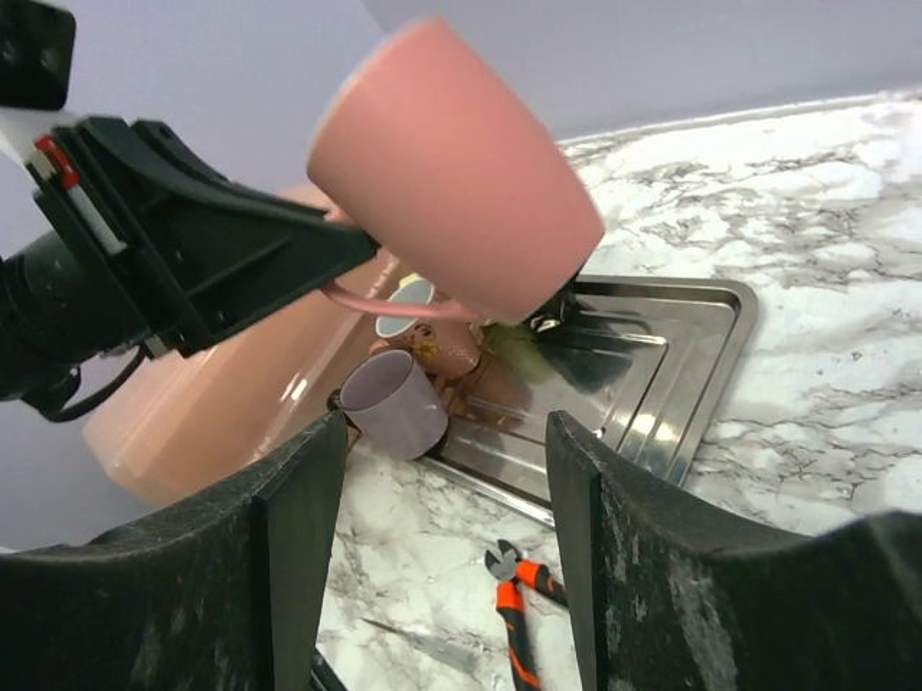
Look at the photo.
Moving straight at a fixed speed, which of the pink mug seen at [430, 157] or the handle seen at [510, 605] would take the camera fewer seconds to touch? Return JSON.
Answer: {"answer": "the pink mug"}
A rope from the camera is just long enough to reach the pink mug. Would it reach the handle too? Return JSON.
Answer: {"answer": "no"}
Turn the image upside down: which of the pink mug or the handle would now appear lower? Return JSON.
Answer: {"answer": "the pink mug"}
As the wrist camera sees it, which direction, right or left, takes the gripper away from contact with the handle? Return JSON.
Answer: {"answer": "left"}
